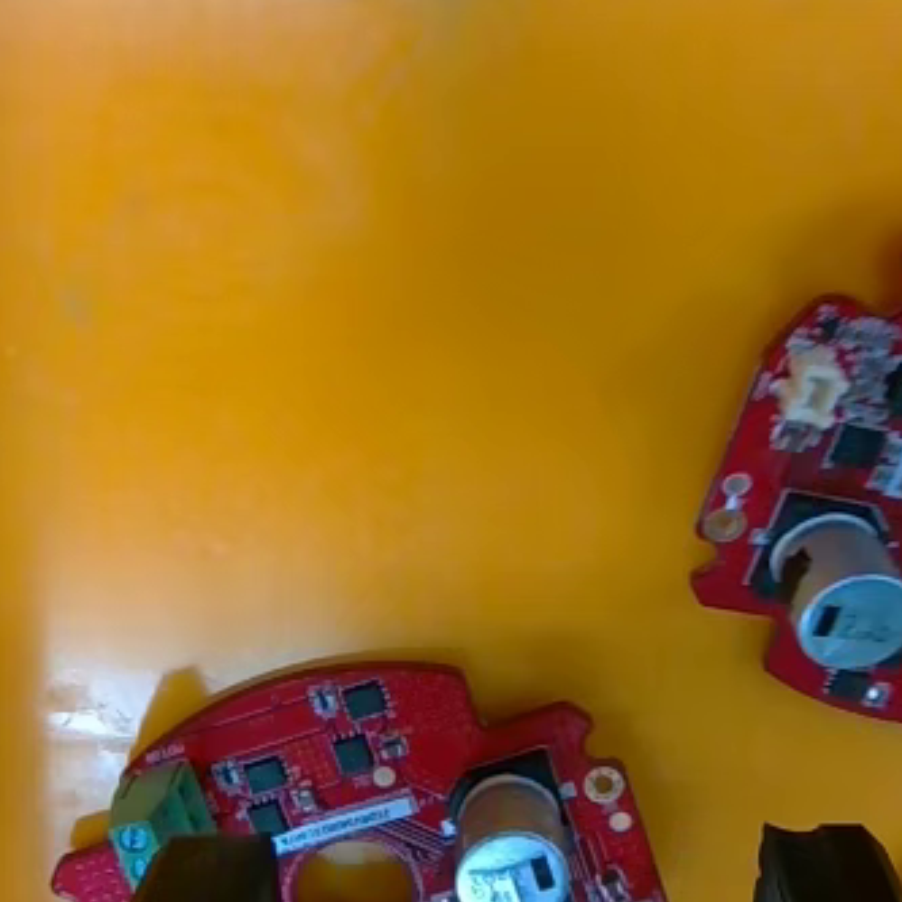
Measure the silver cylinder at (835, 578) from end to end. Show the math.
Actual span ≈ 2.0 cm
Opposite edges: (807, 521), (877, 662)
Span in pixels = √((877 - 807)² + (662 - 521)²) = 157 px
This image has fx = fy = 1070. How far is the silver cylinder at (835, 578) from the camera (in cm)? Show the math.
Depth = focal length × actual span / span in pixels = 1070 × 2.0 / 157 = 13.6 cm
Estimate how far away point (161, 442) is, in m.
0.145
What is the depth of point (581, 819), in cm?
16.5
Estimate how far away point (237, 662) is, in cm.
15.7
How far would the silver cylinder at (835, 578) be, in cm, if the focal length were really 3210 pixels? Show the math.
Depth = focal length × actual span / span in pixels = 3210 × 2.0 / 157 = 40.9 cm
